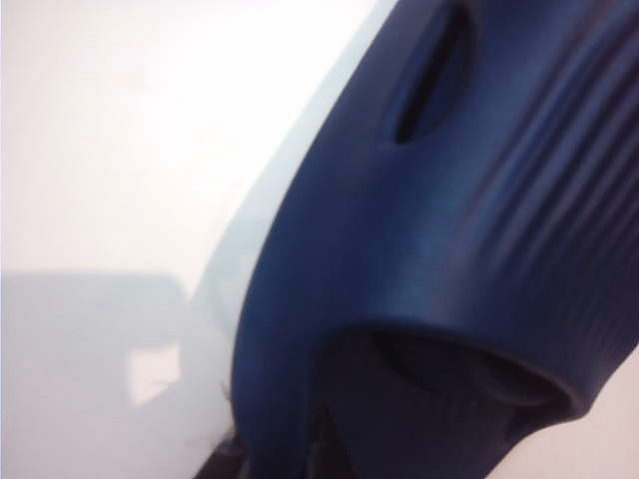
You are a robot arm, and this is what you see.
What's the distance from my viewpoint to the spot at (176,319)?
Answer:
around 17.1 cm
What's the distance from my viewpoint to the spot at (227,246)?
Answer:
around 17.4 cm
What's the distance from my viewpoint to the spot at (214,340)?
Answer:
around 17.1 cm
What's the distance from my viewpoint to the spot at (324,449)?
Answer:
around 8.2 cm
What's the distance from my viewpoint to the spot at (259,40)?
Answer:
around 18.1 cm
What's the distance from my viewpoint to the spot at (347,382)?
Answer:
around 13.1 cm
